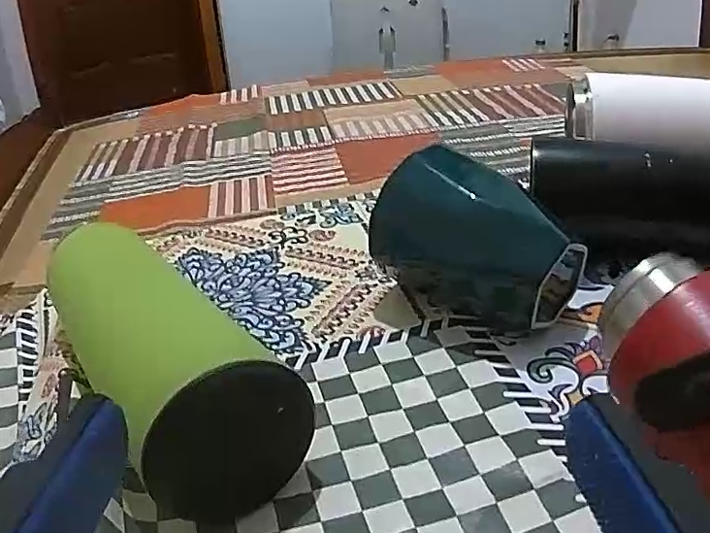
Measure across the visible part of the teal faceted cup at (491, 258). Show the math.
Actual size: about 10.1 cm
Endpoints: (380, 191), (566, 303)
Size in the image = sqrt((566 - 380)^2 + (303 - 191)^2) = 217 px
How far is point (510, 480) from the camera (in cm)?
19.6
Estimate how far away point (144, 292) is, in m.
0.221
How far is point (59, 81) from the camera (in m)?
2.567
